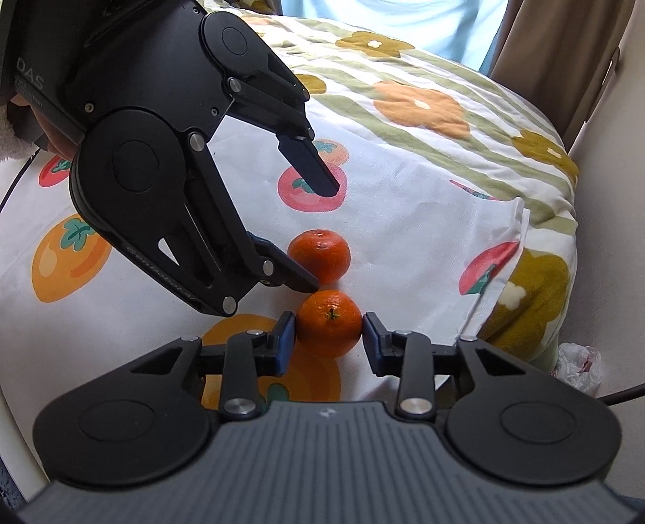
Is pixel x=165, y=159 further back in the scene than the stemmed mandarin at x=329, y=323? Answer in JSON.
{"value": false}
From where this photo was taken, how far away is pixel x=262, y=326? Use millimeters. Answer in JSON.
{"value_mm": 177}
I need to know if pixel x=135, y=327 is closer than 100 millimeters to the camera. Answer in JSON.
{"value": false}
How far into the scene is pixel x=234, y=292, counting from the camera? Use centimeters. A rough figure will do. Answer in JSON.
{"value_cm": 12}
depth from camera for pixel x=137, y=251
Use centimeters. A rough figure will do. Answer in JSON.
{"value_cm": 8}
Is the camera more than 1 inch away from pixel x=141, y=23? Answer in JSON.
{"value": true}
